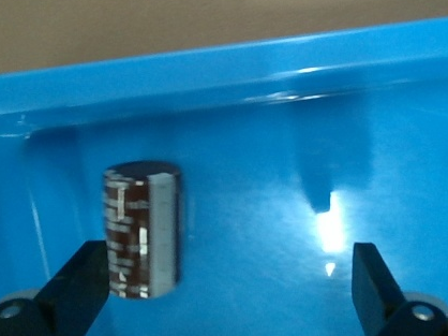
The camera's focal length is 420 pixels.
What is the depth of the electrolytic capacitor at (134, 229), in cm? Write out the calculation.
Actual size ≈ 2.8 cm
Opposite edges: (105, 229), (179, 229)
Apparent size = 179 − 105 = 74 px
Distance from the camera = focal length × actual size ÷ apparent size = 420 × 2.8 ÷ 74 = 15.9 cm
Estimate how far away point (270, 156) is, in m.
0.175
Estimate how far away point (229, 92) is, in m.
0.153
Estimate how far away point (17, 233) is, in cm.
16.9
